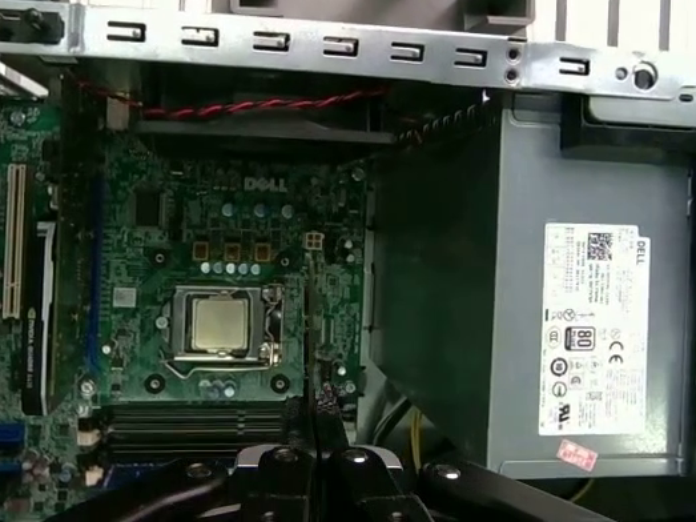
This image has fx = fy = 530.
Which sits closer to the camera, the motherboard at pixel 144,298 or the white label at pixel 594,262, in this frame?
The white label.

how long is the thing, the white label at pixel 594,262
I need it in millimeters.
77 mm.

